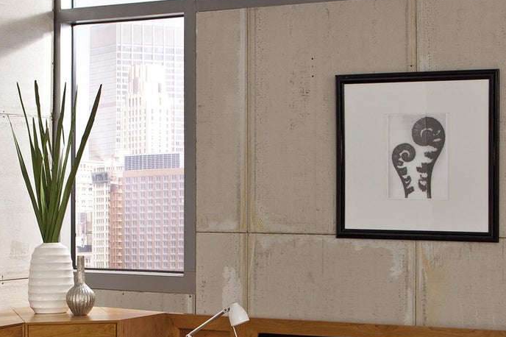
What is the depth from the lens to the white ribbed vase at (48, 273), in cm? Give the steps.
Edge pixels: (50, 242), (50, 313)
Real span parallel to the image plane ~ 36.9 cm
Apparent span = 313 - 242 = 71 px
Focal length ~ 1140 px
Distance = focal length * real span / apparent span = 1140 * 36.9 / 71 = 592.5 cm
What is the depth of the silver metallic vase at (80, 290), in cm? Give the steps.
Edge pixels: (77, 257), (91, 309)
Real span parallel to the image plane ~ 27.8 cm
Apparent span = sqrt((91 - 77)**2 + (309 - 257)**2) = 54 px
Distance = focal length * real span / apparent span = 1140 * 27.8 / 54 = 586.9 cm
